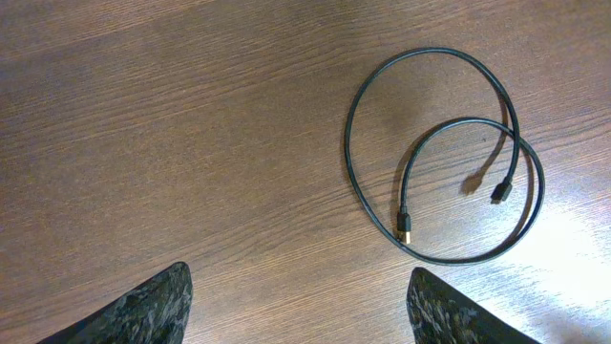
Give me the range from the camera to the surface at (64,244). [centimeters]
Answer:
about 32.4 cm
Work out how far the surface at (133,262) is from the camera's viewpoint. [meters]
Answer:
about 0.328 m
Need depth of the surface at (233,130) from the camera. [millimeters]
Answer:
about 335 mm
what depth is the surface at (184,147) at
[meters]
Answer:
about 0.332 m
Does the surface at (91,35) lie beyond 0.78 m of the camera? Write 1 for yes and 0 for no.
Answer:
0
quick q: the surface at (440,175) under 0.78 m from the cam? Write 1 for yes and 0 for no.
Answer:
1
